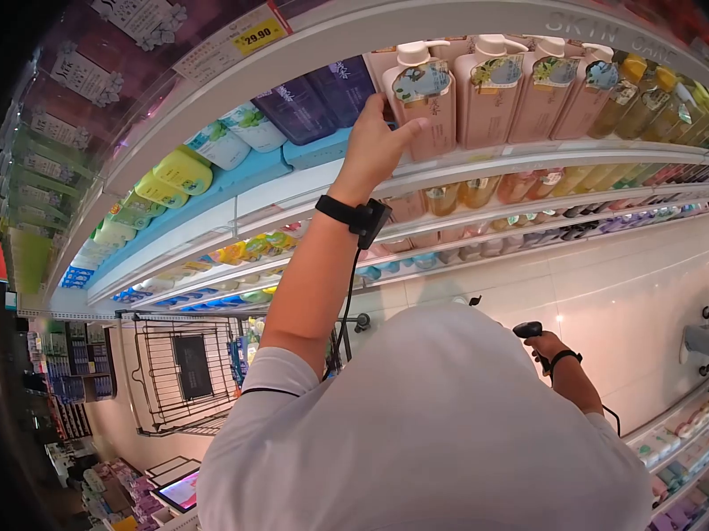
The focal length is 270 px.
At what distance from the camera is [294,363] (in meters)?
0.28

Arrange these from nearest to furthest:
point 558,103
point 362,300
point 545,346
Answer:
1. point 558,103
2. point 545,346
3. point 362,300

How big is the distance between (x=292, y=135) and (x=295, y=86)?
10.9 centimetres

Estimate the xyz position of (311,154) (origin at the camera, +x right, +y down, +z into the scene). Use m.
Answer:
(-0.077, -0.191, 0.438)

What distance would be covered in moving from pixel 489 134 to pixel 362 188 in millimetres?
216

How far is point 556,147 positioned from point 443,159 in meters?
0.21

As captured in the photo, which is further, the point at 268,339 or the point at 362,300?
the point at 362,300

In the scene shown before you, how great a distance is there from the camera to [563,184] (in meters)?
0.51

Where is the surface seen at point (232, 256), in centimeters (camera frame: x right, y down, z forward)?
(-37.3, -3.1, 77.3)

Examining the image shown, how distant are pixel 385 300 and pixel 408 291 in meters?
0.13

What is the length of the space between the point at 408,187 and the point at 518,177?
11.27 inches

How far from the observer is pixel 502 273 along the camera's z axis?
1.24 m

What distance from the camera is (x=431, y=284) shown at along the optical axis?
54.03 inches

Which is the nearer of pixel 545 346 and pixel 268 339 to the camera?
pixel 268 339

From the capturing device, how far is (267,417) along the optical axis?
0.701 feet

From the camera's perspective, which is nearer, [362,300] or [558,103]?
[558,103]

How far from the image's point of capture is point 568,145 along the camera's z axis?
320 mm

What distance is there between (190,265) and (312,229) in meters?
0.73

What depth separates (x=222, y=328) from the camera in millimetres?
1126

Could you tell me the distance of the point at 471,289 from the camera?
1.31 meters

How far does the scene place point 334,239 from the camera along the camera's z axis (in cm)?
30.9

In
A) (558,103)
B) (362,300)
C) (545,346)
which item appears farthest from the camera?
(362,300)

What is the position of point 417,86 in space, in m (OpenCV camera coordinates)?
(0.063, -0.199, 0.247)
